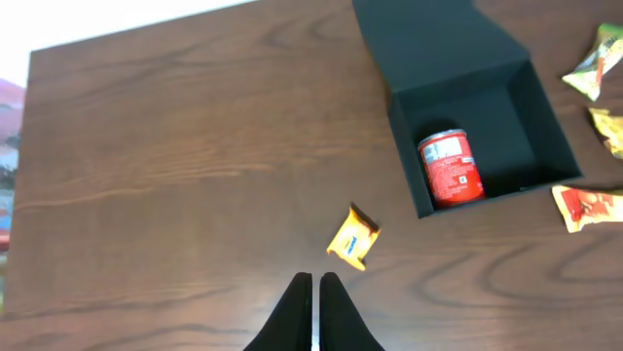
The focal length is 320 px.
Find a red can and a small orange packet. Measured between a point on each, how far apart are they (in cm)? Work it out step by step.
Red can: at (452, 168), depth ≈ 43.0 cm
Small orange packet: at (352, 235), depth ≈ 47.1 cm
Difference across the image ≈ 16.4 cm
Depth difference = 47.1 - 43.0 = 4.1 cm
Distance = sqrt(difference across the image^2 + depth difference^2) = sqrt(16.4^2 + 4.1^2) = 16.9 cm
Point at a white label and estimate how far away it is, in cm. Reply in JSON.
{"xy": [445, 147], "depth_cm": 43.8}
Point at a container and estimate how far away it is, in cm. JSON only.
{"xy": [439, 44], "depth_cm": 48.5}
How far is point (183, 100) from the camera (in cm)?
60.1
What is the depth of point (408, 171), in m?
0.49
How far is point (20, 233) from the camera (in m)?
0.58
